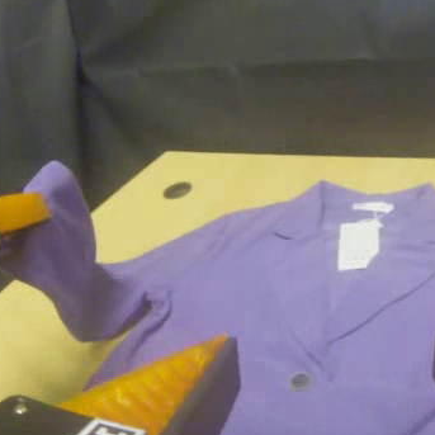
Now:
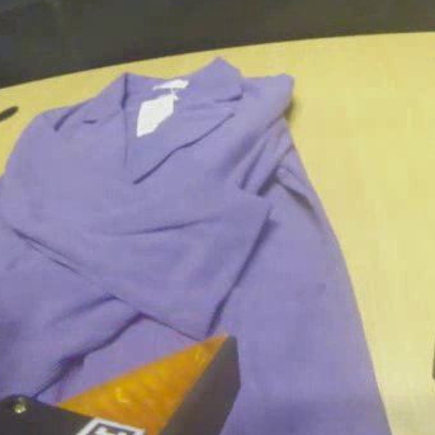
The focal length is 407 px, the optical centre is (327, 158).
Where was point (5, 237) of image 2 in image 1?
hidden
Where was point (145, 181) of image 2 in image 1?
[351, 338]
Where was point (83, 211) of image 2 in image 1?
[274, 369]
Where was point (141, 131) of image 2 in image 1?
[343, 264]
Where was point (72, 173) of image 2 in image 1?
[259, 309]
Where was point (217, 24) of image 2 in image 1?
[423, 130]
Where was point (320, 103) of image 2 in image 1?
out of view
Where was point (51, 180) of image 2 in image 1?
[232, 313]
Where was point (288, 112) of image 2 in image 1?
out of view
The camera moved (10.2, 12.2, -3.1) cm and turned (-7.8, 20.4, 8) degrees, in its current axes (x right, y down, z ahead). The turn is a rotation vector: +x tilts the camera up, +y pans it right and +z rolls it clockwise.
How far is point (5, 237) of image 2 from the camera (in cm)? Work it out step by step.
In image 1: hidden, so can't triangulate
Estimated depth ≈ 29.7 cm
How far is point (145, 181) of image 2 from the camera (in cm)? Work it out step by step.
In image 1: (351, 338)
Lens distortion: too large to triangulate
Estimated depth ≈ 37.6 cm
